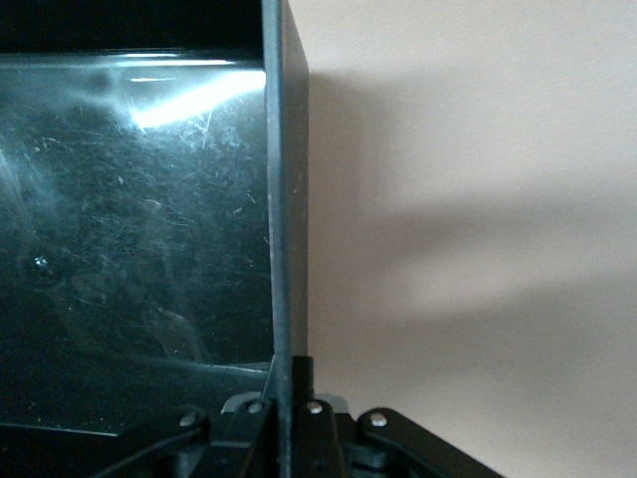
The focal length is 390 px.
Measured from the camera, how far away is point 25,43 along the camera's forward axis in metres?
0.188

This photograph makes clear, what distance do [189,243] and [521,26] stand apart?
21.4 cm

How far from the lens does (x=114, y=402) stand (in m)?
0.255

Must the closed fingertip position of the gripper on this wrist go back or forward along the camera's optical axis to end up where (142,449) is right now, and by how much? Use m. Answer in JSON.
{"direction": "back", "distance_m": 0.066}

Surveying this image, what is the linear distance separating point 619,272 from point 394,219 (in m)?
0.125

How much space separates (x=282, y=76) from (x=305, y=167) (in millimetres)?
88

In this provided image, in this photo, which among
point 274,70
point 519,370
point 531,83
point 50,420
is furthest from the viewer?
point 50,420

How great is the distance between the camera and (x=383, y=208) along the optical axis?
0.746ft

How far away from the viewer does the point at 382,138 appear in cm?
22.1

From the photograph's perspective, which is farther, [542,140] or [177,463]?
[542,140]

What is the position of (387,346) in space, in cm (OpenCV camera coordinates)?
(4.2, 6.6, 24.0)

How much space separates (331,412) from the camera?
0.117 m

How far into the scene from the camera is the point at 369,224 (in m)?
0.230

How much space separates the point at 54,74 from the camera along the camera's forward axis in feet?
0.667

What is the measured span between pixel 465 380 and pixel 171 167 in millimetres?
213

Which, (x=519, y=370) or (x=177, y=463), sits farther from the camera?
(x=519, y=370)

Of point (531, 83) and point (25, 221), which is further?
point (25, 221)

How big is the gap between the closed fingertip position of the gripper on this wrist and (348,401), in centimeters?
10.2

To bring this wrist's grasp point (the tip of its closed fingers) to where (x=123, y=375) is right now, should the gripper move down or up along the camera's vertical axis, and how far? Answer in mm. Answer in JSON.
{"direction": "down", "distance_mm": 29}

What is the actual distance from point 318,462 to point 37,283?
235mm

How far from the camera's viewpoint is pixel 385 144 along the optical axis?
0.221 m

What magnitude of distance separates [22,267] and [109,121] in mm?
112

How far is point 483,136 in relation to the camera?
21.1 centimetres

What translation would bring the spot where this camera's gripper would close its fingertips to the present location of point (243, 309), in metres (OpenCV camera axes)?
(-0.035, -0.019, 0.065)

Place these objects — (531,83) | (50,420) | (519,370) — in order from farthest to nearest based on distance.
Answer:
(50,420)
(519,370)
(531,83)

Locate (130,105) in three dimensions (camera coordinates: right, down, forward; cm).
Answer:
(-10.1, -7.2, 20.3)

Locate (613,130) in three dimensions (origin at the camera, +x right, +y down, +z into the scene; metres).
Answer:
(0.152, -0.057, 0.198)
